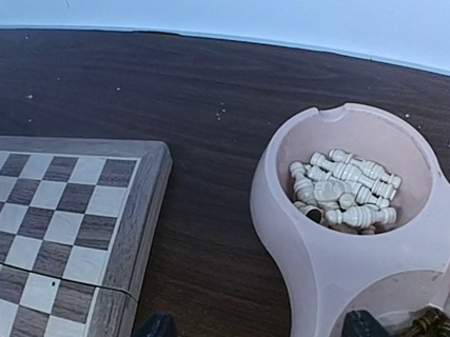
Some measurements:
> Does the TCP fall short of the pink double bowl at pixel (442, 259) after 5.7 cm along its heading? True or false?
true
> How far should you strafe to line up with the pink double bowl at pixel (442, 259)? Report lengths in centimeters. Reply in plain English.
Best guess: 12.0 cm right.
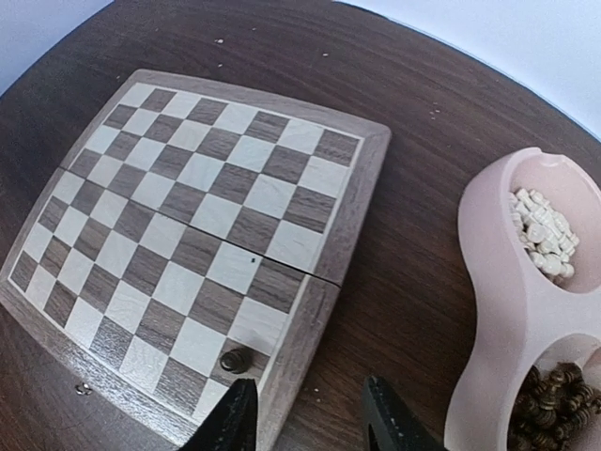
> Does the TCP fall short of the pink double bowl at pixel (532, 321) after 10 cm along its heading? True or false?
false
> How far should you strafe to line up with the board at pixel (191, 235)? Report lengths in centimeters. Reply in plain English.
Best guess: 8.3 cm left.
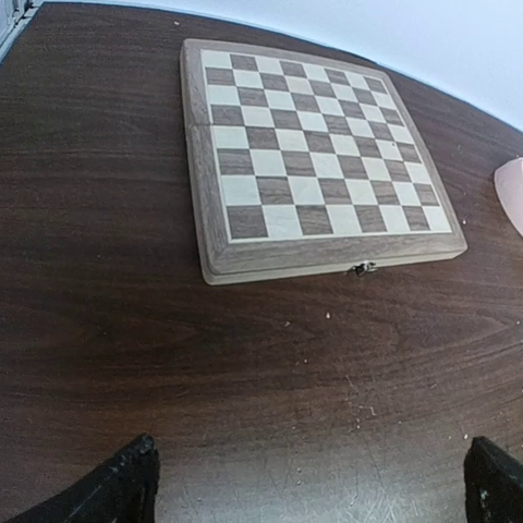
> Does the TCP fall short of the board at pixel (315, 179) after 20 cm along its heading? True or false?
true
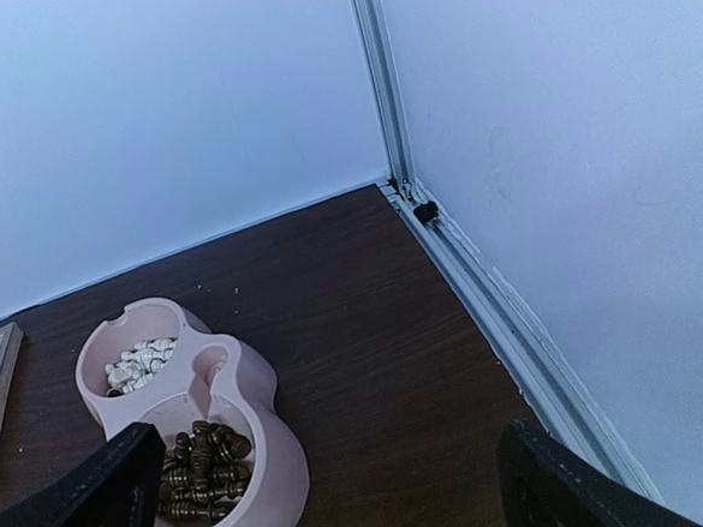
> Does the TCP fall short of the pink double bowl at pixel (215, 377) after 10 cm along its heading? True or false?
true
